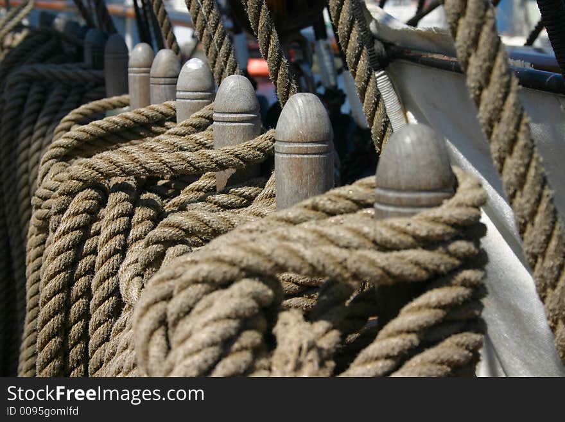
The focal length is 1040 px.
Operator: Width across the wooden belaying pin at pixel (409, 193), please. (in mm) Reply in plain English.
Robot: The wooden belaying pin at pixel (409, 193): about 44 millimeters.
